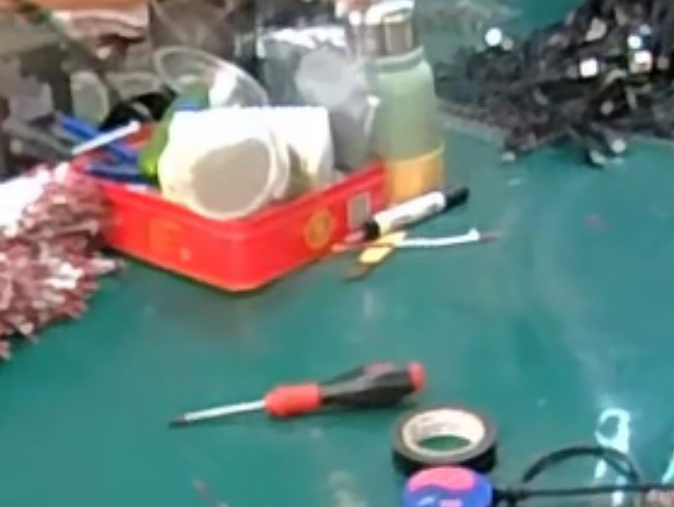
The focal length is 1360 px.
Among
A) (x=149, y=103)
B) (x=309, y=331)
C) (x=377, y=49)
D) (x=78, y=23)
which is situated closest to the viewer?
(x=309, y=331)

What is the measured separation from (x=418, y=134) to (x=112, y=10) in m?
0.758

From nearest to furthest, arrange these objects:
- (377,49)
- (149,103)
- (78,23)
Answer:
1. (377,49)
2. (149,103)
3. (78,23)

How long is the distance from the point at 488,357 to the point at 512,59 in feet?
2.041

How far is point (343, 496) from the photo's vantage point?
0.853 metres

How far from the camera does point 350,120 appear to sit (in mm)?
1212

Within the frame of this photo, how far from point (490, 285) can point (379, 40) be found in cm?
26.4

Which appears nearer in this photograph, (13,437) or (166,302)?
(13,437)

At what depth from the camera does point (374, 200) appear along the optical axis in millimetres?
1211

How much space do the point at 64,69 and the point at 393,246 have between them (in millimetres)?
424

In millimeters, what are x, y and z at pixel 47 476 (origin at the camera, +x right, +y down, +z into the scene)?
(-191, 147, 892)

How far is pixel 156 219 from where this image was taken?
3.848 ft

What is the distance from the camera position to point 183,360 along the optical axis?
1.047 meters

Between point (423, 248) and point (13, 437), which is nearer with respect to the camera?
point (13, 437)

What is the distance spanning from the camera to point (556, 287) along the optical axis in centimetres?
108.7

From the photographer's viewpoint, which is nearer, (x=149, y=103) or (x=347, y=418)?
(x=347, y=418)

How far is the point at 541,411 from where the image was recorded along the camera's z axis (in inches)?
36.41

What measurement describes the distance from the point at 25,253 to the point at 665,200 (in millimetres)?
586

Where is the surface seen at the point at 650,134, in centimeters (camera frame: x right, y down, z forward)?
(32.1, -12.1, 139.0)

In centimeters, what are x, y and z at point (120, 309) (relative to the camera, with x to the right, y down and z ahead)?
(-17.8, 4.6, 111.9)

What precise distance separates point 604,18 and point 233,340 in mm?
772

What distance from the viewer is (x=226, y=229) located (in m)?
1.075

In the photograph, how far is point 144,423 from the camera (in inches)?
37.15
